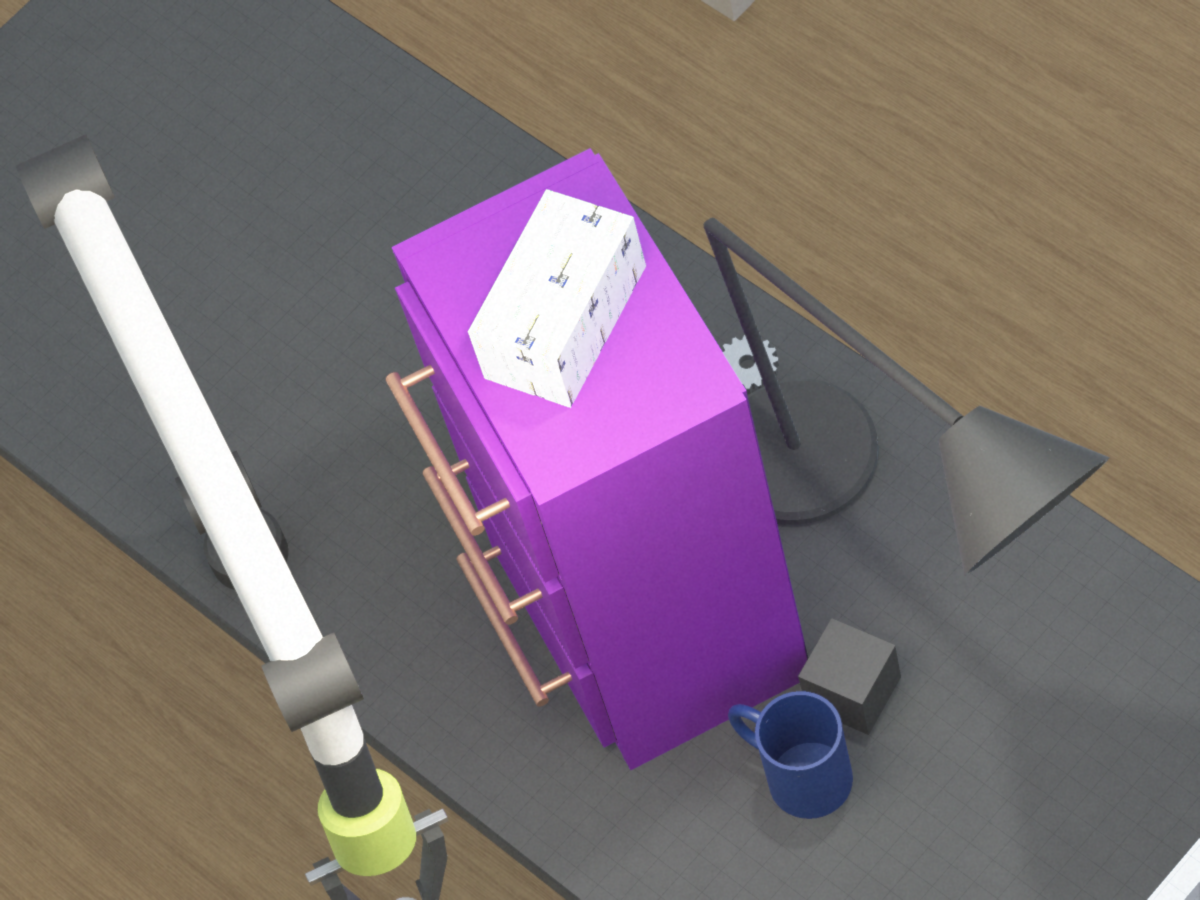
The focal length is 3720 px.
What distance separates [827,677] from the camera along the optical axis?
9.902ft

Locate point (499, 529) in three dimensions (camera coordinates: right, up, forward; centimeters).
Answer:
(-8.1, -6.4, 299.1)

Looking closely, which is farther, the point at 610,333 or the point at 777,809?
the point at 777,809

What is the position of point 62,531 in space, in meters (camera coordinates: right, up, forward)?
(-0.623, -0.095, 4.315)

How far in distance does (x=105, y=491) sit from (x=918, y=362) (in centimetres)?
126.5

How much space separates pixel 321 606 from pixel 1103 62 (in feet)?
5.249

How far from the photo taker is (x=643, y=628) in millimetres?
2891

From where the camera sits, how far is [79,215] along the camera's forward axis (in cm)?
272.3

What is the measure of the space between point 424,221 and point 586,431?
712 millimetres

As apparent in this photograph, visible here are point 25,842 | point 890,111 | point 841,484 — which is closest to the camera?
point 841,484

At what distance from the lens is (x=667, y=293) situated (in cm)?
275.3

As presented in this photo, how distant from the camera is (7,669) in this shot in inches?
166.71

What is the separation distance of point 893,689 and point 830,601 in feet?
0.328

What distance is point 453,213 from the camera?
11.067ft

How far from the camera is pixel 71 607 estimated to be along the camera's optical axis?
426.2 cm

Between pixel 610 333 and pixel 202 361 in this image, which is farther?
pixel 202 361

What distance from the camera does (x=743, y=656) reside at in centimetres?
300.3
